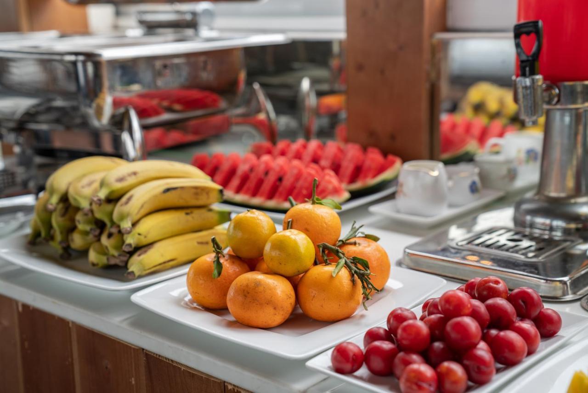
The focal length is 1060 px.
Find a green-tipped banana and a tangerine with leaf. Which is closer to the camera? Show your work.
Green-tipped banana: pixel (142, 176), depth ≈ 138.4 cm
Tangerine with leaf: pixel (316, 220), depth ≈ 122.2 cm
Comparison: 122.2 < 138.4
Answer: tangerine with leaf
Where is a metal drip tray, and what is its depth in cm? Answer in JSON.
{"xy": [514, 243], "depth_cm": 139.5}
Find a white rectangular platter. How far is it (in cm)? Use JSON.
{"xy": [297, 325], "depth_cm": 117.8}
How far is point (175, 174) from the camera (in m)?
1.420
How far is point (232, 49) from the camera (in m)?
1.852
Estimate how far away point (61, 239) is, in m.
1.413
